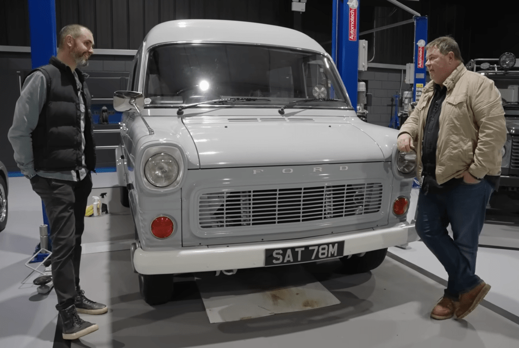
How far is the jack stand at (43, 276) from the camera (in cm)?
335.7
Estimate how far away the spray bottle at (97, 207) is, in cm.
555.9
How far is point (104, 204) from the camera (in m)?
5.738
